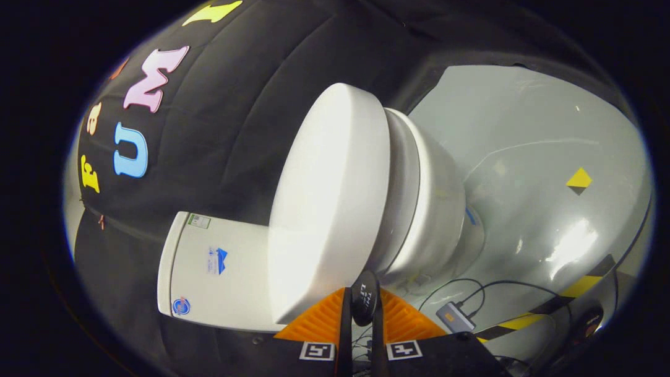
Pixel x=310, y=81 and the tank: which is further from the camera? Return JSON.
Answer:
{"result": "pixel x=310, y=81"}
At what distance from the camera does pixel x=258, y=214 appear, in m? Return JSON.
Answer:
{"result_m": 1.105}
what depth is pixel x=258, y=246 at
Use m. Return JSON.
Answer:
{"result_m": 0.512}
